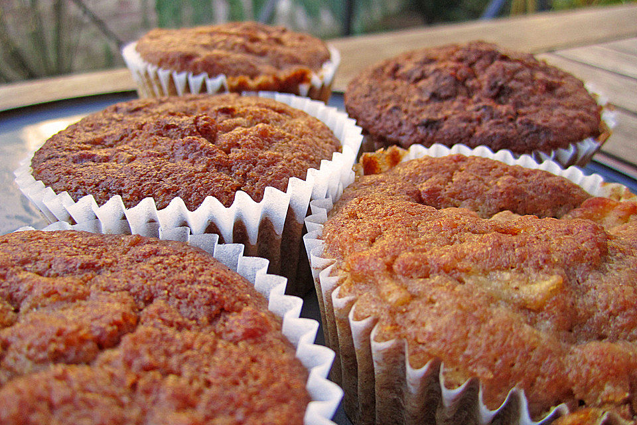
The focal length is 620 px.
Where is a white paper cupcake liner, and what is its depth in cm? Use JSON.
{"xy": [213, 216], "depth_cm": 13.1}
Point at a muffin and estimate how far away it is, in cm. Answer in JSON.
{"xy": [198, 168], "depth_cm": 13.5}
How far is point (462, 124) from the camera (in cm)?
16.6
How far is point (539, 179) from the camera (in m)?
0.139
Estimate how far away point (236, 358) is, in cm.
10.0
